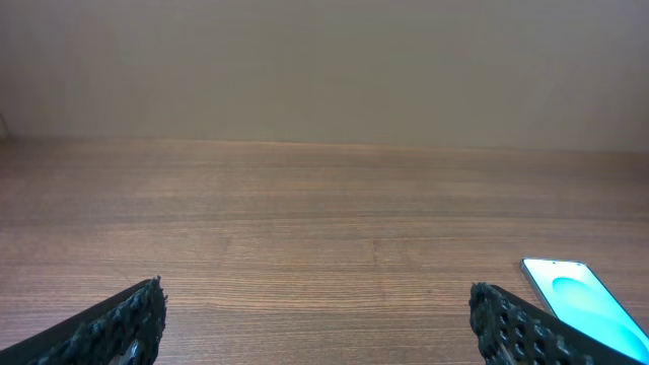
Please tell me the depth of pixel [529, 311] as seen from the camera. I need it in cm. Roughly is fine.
Approximately 7 centimeters
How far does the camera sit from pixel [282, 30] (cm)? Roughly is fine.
Approximately 53 centimeters
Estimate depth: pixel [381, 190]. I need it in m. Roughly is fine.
Approximately 0.49 meters
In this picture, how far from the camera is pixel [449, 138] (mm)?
Approximately 638 millimeters
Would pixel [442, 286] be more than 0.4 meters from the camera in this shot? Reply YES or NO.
NO
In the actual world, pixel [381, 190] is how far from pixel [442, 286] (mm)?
Approximately 188 millimeters
